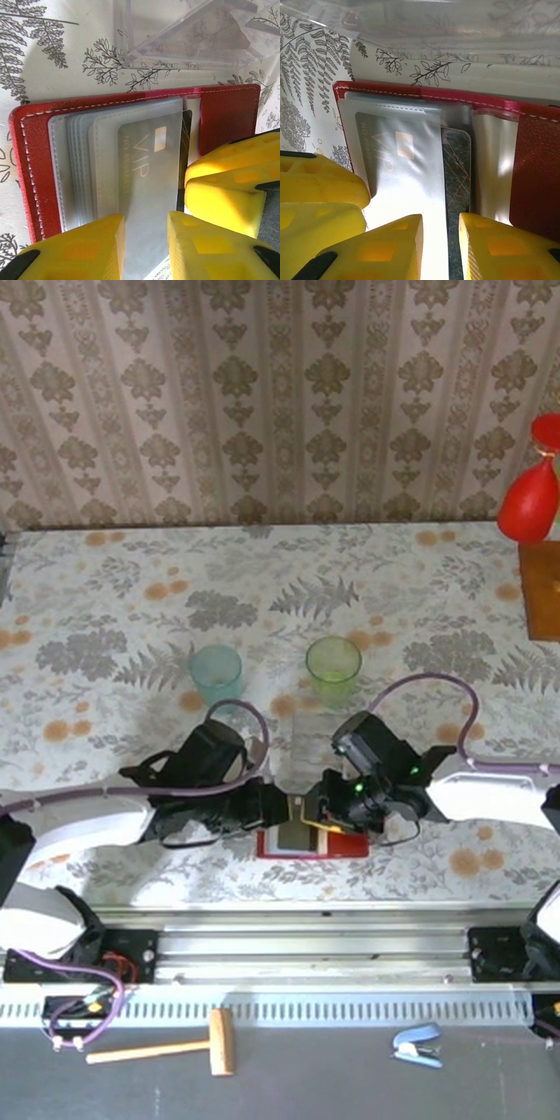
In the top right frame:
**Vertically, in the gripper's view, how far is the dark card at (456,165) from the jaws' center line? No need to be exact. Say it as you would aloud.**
Up: twenty-four millimetres

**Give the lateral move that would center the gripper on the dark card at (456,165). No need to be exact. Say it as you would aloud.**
Right: six millimetres

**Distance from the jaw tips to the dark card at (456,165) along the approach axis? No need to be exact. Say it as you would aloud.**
Six millimetres

